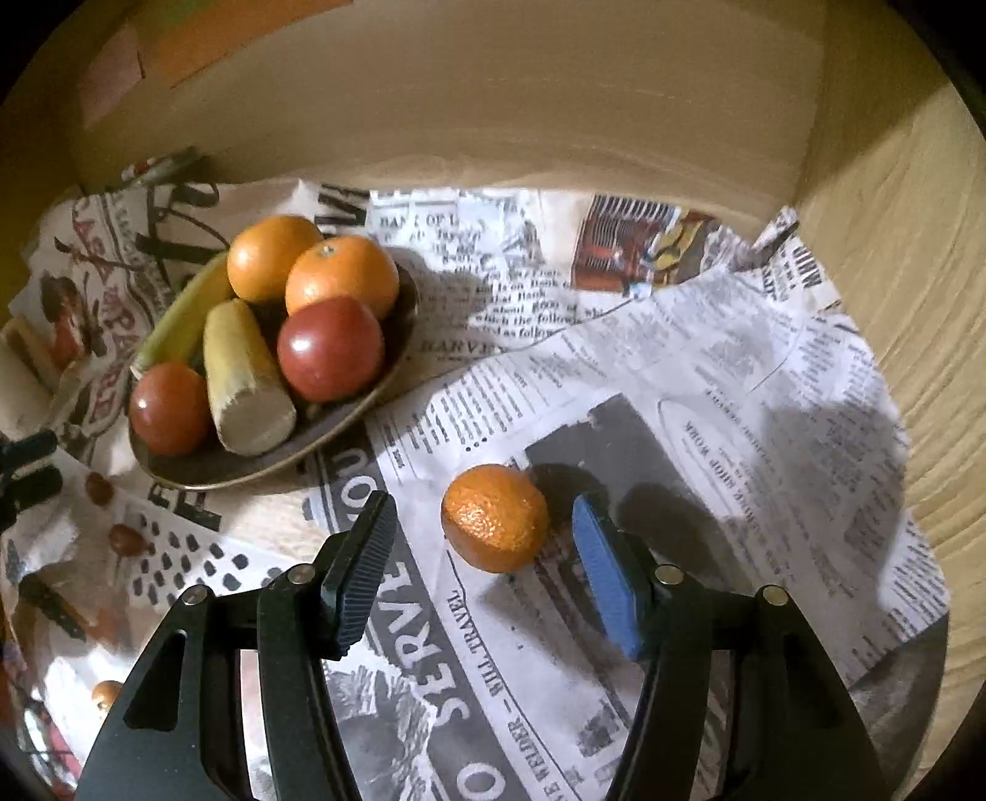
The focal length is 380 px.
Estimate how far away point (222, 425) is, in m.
0.132
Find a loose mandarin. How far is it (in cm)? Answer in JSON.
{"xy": [495, 518], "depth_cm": 11.3}
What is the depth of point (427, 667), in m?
0.110
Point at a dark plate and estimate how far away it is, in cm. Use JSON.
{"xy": [313, 429], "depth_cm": 15.1}
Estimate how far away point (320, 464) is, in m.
0.160
